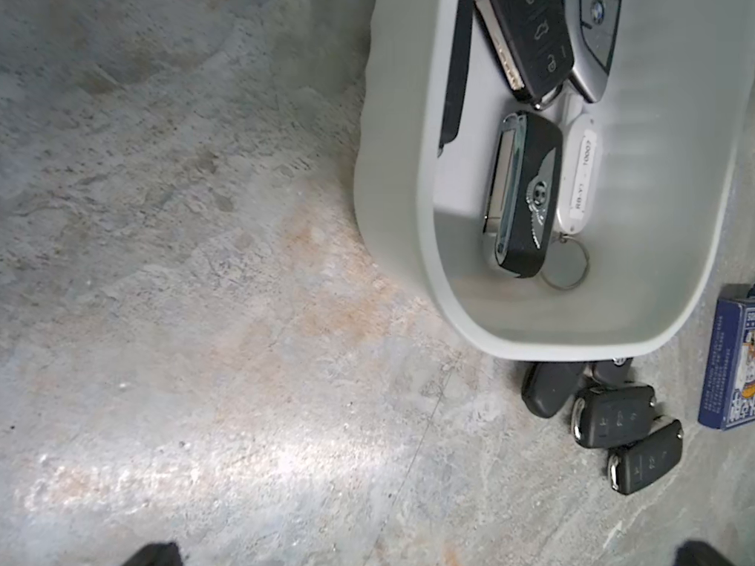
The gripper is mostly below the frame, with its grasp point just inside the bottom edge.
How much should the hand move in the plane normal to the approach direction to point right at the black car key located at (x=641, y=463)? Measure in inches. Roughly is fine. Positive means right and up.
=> (+5, -6)
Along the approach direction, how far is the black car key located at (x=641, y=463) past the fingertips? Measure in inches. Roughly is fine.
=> 7
